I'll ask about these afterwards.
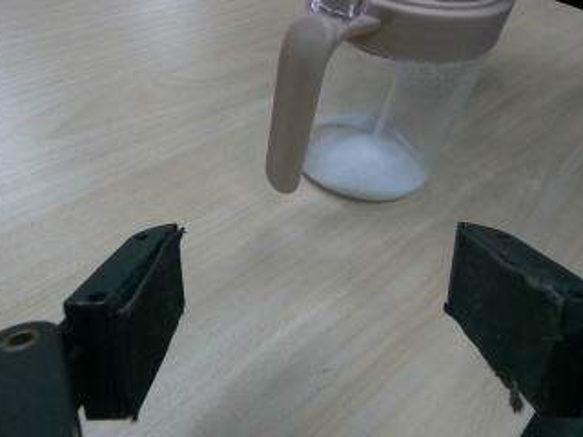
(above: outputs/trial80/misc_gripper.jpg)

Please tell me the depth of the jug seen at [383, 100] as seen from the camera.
approx. 0.162 meters
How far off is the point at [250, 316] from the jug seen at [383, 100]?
approx. 0.101 meters
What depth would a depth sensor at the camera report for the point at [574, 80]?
approx. 0.313 meters
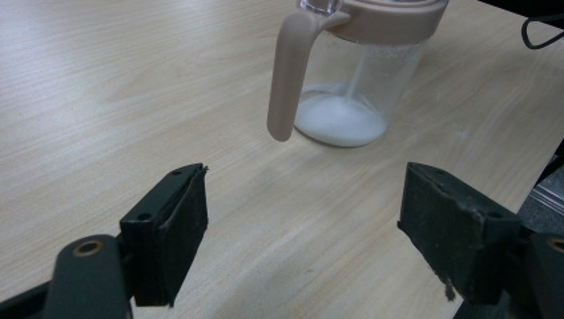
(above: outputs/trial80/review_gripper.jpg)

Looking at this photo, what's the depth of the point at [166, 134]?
approx. 0.194 meters
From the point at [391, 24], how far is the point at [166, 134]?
approx. 0.149 meters
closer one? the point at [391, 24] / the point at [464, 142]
the point at [391, 24]
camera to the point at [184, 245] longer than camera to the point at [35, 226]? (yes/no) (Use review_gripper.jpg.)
no
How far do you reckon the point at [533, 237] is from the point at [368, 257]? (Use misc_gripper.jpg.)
approx. 0.088 meters
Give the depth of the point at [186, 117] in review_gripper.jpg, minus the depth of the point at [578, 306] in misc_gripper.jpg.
0.142 meters
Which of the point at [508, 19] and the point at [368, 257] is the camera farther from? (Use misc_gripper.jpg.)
the point at [508, 19]
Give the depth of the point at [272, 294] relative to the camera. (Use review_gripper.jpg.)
approx. 0.133 meters
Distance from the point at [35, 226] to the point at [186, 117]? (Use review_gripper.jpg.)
approx. 0.106 meters
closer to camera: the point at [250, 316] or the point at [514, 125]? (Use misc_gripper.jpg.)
the point at [250, 316]
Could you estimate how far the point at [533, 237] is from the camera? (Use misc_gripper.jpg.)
approx. 0.197 meters
